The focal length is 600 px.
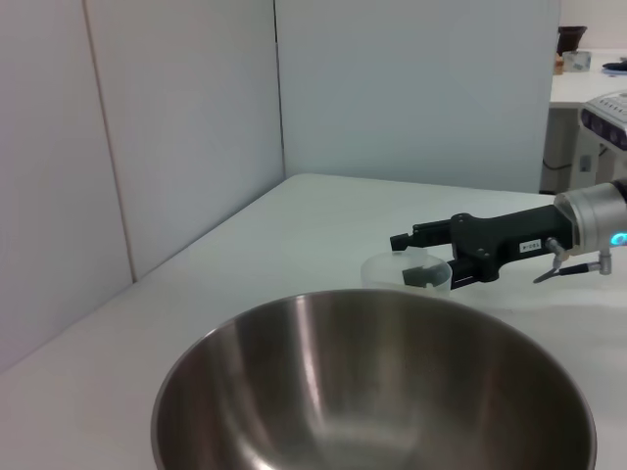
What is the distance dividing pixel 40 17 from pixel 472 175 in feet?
2.039

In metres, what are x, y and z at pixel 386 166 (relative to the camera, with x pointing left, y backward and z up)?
(-0.122, -0.916, 0.109)

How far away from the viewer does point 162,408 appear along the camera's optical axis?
0.302 meters

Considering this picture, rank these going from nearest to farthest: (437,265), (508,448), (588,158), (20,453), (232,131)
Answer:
(508,448), (20,453), (437,265), (232,131), (588,158)

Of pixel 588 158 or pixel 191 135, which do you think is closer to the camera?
pixel 191 135

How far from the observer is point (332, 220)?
2.496ft

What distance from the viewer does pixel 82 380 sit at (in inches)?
18.93

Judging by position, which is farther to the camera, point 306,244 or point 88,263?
point 306,244

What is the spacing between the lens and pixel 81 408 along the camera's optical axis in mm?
449

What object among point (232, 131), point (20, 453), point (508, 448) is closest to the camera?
point (508, 448)

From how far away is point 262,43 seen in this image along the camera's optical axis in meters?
0.830

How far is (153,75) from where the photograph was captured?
61.5 cm

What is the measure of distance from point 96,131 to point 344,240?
0.984ft

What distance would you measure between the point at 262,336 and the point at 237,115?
0.455 metres

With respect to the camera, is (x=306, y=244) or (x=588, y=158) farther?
(x=588, y=158)

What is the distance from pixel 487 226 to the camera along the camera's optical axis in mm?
504

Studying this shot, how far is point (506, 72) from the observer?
824 mm

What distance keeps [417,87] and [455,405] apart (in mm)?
572

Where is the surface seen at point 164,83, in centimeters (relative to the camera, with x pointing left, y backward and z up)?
(15.1, -63.4, 16.3)

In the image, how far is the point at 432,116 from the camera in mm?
868

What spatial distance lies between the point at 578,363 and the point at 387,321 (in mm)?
167

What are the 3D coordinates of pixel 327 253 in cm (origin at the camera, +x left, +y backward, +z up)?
(-2.4, -67.6, -1.8)

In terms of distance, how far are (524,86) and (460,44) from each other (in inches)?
4.14
